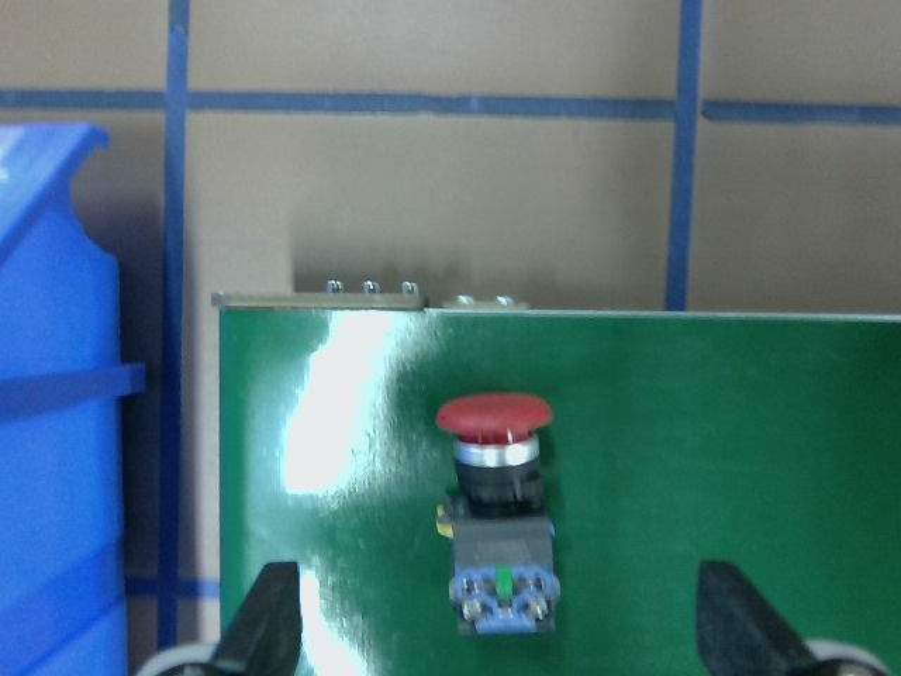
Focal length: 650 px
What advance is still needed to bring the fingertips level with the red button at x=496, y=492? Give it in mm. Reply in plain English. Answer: Measured along the approach axis, the fingertips are short of the red button at x=496, y=492 by 77 millimeters.
